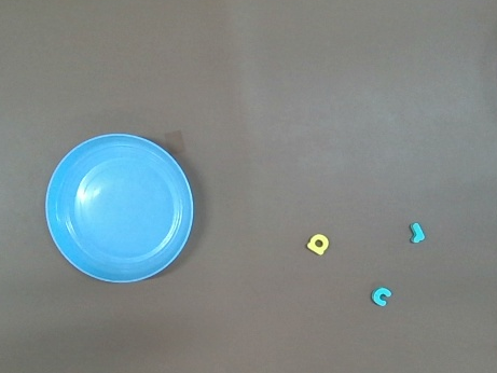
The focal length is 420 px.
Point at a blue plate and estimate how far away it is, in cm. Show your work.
Position in the image: (119, 198)
Edge pixels: (119, 134), (119, 281)
Span in pixels = 281 − 134 = 147 px
True span ≈ 19.8 cm
Depth = focal length × true span ÷ span in pixels = 420 × 19.8 ÷ 147 = 56.6 cm
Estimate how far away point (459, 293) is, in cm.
57.5
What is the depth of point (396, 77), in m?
0.553
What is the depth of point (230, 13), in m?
0.553
